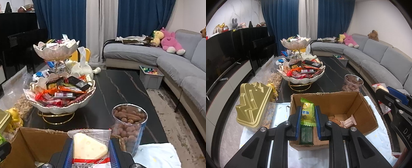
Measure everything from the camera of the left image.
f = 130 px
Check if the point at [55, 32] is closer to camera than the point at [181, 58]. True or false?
False.
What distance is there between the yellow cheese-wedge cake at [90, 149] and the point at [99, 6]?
As the crow flies, the yellow cheese-wedge cake at [90, 149] to the point at [99, 6] is 2.57 metres.
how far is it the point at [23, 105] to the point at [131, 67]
Straight-line distance, the point at [23, 105] to the point at [131, 67]: 1.54 metres.
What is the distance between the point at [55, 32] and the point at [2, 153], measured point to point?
Straight-line distance, the point at [55, 32] to the point at [2, 153]: 2.59 metres.
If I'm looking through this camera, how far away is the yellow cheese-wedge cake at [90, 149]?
Along the camera's viewing axis, the yellow cheese-wedge cake at [90, 149] is 0.11 metres out.
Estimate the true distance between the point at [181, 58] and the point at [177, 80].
The real-world distance between the point at [181, 58] and the point at [177, 80] is approximately 0.76 metres.
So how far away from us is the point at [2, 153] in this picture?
The point at [2, 153] is at a depth of 0.11 metres.
